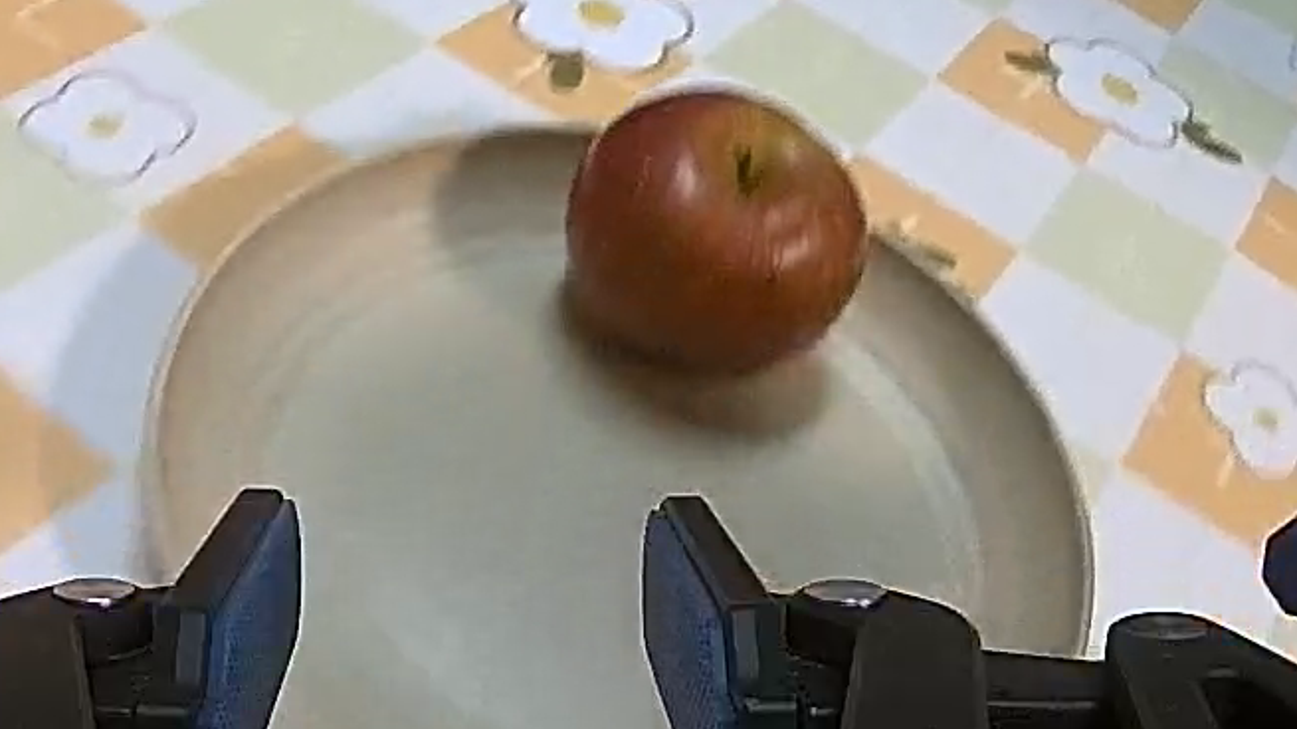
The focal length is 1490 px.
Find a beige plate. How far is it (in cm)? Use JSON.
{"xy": [377, 355], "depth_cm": 32.3}
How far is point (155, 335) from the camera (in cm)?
32.7
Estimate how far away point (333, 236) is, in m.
0.33
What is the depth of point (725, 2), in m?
0.47
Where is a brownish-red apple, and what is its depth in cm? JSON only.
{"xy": [717, 228], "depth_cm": 30.6}
